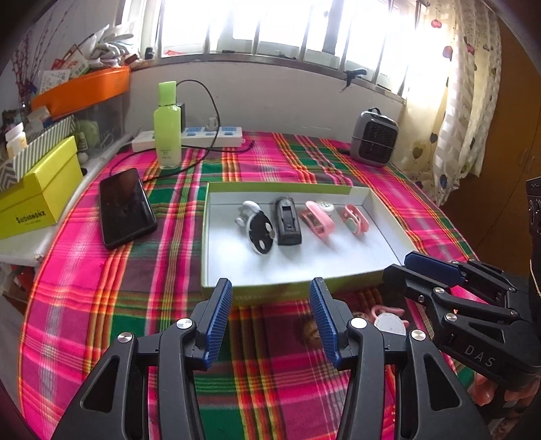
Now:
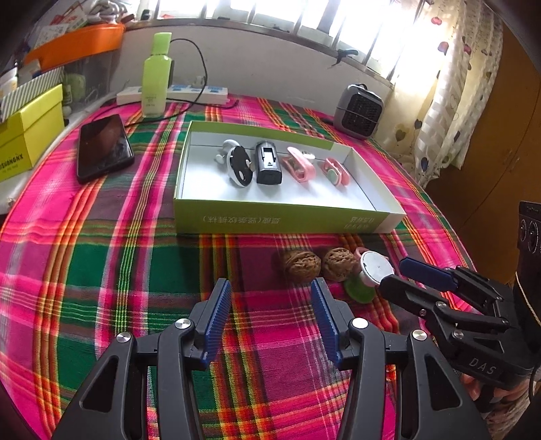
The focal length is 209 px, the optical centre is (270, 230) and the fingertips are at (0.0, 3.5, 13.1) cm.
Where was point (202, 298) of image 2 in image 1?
[233, 363]
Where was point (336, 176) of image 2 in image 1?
[356, 225]
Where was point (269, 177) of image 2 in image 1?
[289, 240]
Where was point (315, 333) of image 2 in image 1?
[331, 388]
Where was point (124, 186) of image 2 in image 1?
[151, 256]
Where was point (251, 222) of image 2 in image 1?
[274, 296]
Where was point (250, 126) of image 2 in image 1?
[267, 177]
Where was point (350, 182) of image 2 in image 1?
[369, 228]
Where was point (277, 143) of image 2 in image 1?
[296, 196]
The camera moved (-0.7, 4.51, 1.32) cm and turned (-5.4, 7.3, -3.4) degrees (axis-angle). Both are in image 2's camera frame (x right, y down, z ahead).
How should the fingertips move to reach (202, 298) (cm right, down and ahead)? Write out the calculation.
In image 1: (233, 363)
Lens distortion: too large to triangulate
Estimated depth ≈ 12.9 cm
Right of the camera ≈ -4.6 cm
Down from the camera ≈ 4.5 cm
From the fingertips = (right, down, depth) − fingertips = (-4.6, 4.5, 12.9) − (0.0, 3.5, 13.1) = (-4.6, 1.0, -0.2) cm
Would the fingertips close on that exact spot? maybe
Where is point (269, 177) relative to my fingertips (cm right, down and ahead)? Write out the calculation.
In image 1: (289, 240)
Lens distortion: small
Corrected for the turn = (289, 240) rotated by (5.4, -7.3, 3.4) degrees = (262, 221)
Parallax in y = 221 − 177 = 44 px
Pixels from centre = 221 − 230 = -9 px
Depth = (focal length × move down − pixels from centre × move ahead) ÷ parallax = (209 × 4.51 − (-9) × 1.32) ÷ 44 = (942.59 − (-11.88)) ÷ 44 = 954.47 ÷ 44 = 21.7 cm
Right of the camera = (x − centre x) × depth ÷ focal length = (269 − 270) × 21.7 ÷ 209 = -0.1 cm
Down from the camera = (y − centre y) × depth ÷ focal length = (177 − 230) × 21.7 ÷ 209 = -5.5 cm
From the fingertips = (right, down, depth) − fingertips = (-0.1, -5.5, 21.7) − (0.0, 3.5, 13.1) = (-0.1, -9.0, 8.6) cm
Would the fingertips close on that exact spot? no
